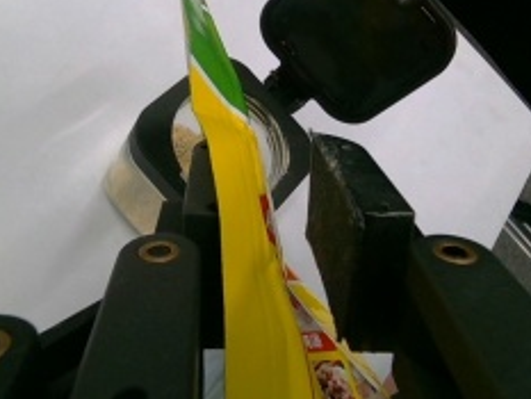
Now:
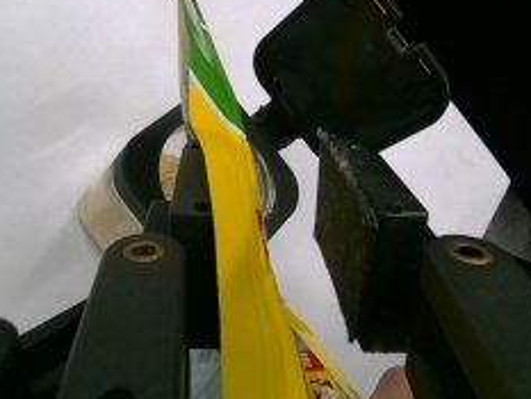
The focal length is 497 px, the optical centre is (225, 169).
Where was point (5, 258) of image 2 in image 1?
[38, 235]
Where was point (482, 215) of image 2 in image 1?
[518, 174]
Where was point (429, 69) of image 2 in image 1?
[433, 17]
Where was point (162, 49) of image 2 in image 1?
[177, 24]
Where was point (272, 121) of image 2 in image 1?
[284, 85]
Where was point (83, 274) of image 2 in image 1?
[112, 247]
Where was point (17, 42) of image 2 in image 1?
[35, 29]
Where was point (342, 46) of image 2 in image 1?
[345, 2]
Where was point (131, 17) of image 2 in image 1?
out of view
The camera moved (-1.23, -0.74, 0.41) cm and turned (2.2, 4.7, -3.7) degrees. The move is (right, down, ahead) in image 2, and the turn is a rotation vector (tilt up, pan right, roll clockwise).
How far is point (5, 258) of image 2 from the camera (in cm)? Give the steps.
In image 1: (38, 235)
Lens distortion: small
Corrected for the turn = (38, 235) rotated by (-2.2, -4.7, 3.7) degrees = (-16, 243)
Disparity in x = -16 - 5 = -21 px
Pixels from centre = -16 - 225 = -241 px
Depth = (focal length * move right - pixels from centre * move ahead) / disparity = (497 * (-1.23) - (-241) * 0.41) / (-21) = (-611.31 - (-98.81)) / (-21) = -512.5 / (-21) = 24.4 cm
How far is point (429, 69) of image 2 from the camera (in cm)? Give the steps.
In image 1: (433, 17)
Lens distortion: small
Corrected for the turn = (433, 17) rotated by (-2.2, -4.7, 3.7) degrees = (393, 54)
Disparity in x = 393 - 429 = -36 px
Pixels from centre = 393 - 225 = 168 px
Depth = (focal length * move right - pixels from centre * move ahead) / disparity = (497 * (-1.23) - 168 * 0.41) / (-36) = (-611.31 - 68.88) / (-36) = -680.19 / (-36) = 18.9 cm
